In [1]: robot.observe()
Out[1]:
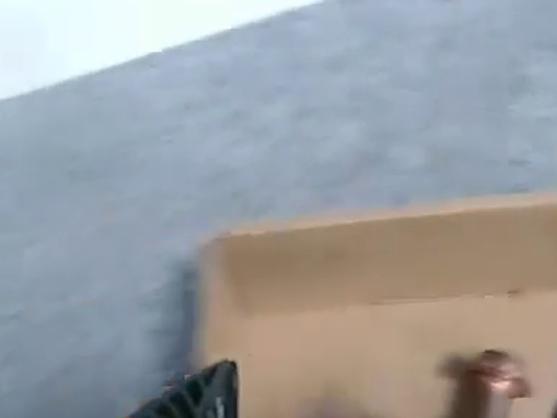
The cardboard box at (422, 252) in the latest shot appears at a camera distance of 20.6 cm.
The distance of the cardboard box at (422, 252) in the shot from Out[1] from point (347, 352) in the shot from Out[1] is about 4.6 cm.
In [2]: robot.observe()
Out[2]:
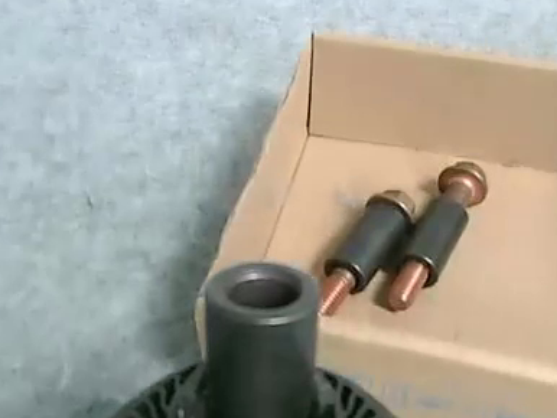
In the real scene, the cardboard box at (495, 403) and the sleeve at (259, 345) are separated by 9.5 cm, point to point.
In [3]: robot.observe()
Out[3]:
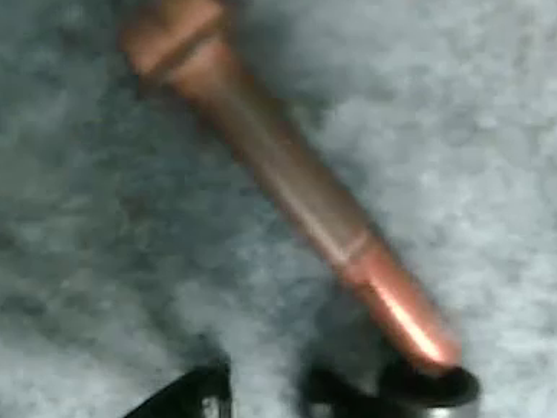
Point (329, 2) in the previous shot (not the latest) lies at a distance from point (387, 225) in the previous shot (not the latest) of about 20.8 cm.
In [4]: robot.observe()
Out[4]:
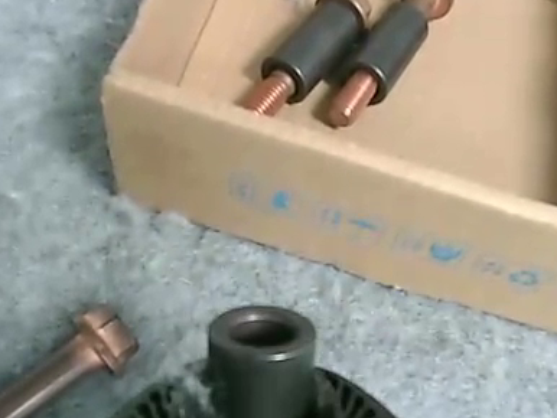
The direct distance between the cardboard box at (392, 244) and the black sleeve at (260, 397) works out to 7.6 cm.
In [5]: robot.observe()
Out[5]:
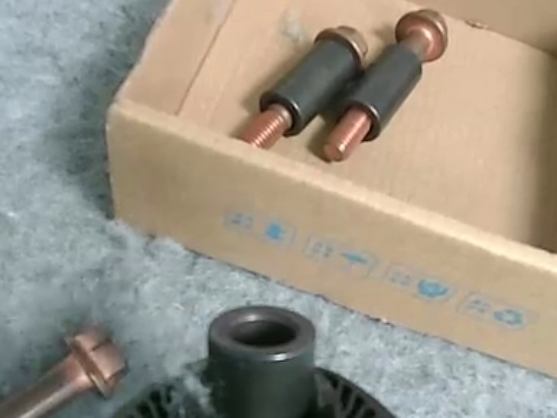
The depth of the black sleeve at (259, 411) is 10.4 cm.
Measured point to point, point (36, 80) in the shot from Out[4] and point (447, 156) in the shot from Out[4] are 13.4 cm apart.
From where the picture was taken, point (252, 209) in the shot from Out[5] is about 16.8 cm away.
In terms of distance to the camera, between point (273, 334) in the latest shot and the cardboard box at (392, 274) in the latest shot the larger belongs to the cardboard box at (392, 274) in the latest shot.
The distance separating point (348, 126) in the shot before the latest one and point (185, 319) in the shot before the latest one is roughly 8.4 cm.
